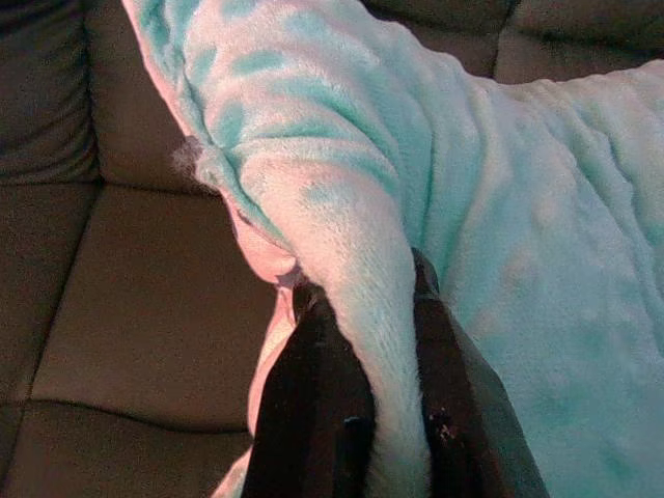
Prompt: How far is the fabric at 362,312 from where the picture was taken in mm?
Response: 63 mm

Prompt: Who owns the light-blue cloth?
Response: I can't tell from the photo.

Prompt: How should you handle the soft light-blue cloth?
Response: Grip it firmly but gently, and pull slowly so it doesn't snag or tear.

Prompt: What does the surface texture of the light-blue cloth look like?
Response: It looks soft and fuzzy, like plush fleece, with folds and wrinkles.

